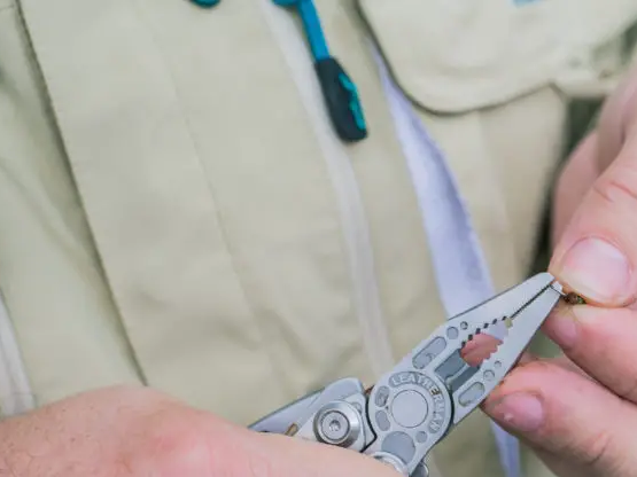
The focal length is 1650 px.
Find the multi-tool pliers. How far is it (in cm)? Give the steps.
Position in the image: (421, 385)
Opposite edges: (255, 430), (562, 294)
Apparent size = sqrt((562 - 255)**2 + (430 - 294)**2) = 336 px
Real size ~ 7.7 cm
Depth = focal length * real size / apparent size = 1650 * 7.7 / 336 = 37.8 cm
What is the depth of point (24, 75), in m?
0.39
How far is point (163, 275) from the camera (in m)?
0.41
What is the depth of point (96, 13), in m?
0.39
